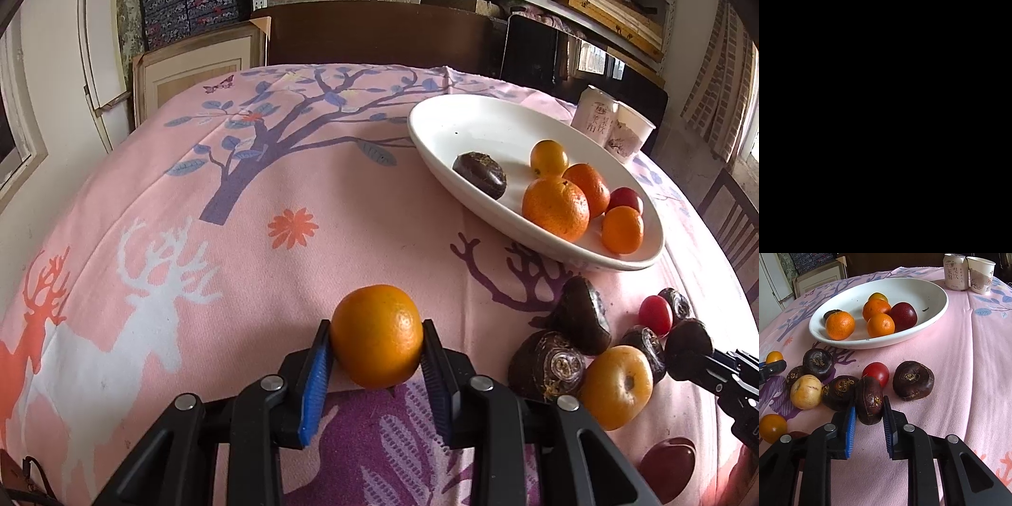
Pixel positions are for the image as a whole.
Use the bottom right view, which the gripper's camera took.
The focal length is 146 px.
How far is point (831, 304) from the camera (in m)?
0.31
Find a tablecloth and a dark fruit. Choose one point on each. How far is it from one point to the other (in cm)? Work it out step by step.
Tablecloth: pixel (987, 367), depth ≈ 12.8 cm
Dark fruit: pixel (869, 400), depth ≈ 10.9 cm
Offset across the image ≈ 13.7 cm
Depth offset = 12.8 - 10.9 = 1.9 cm
Distance = sqrt(offset across the image^2 + depth offset^2) = sqrt(13.7^2 + 1.9^2) = 13.8 cm
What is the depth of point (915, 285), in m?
0.28
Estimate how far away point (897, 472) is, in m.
0.09
